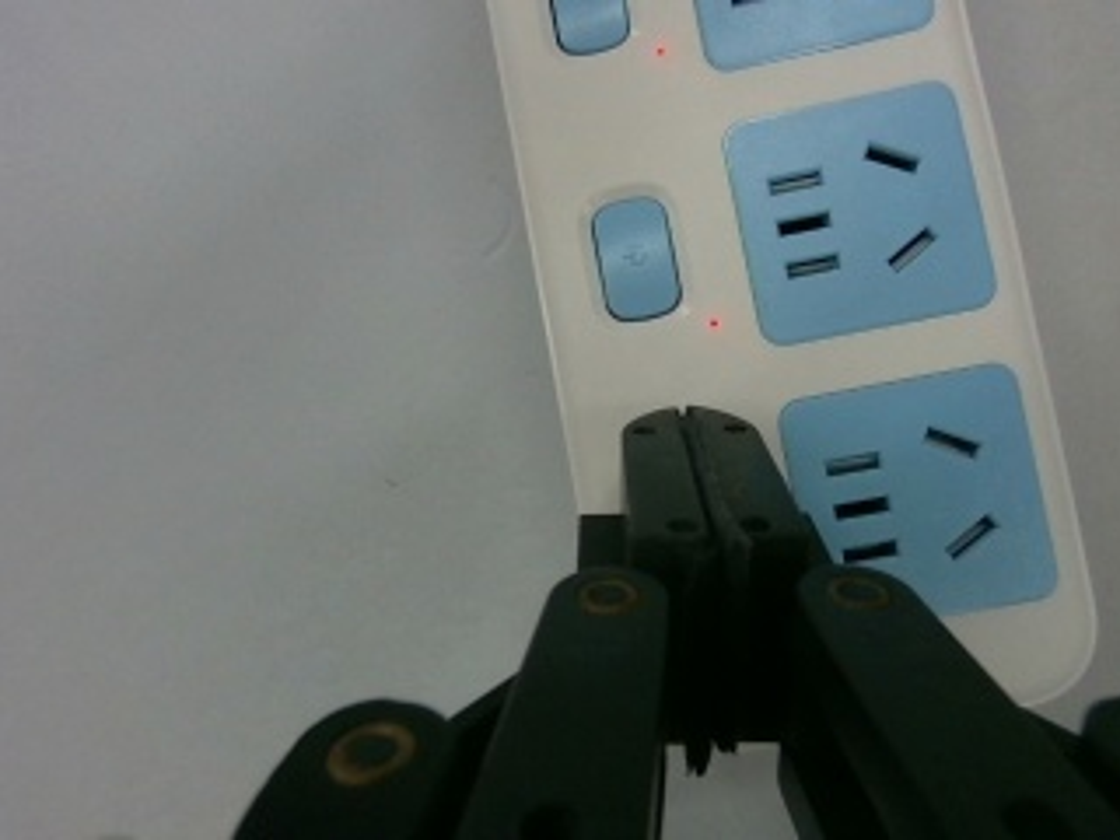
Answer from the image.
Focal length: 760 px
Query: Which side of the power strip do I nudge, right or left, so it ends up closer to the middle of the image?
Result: Right
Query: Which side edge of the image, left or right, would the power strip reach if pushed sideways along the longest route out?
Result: Left
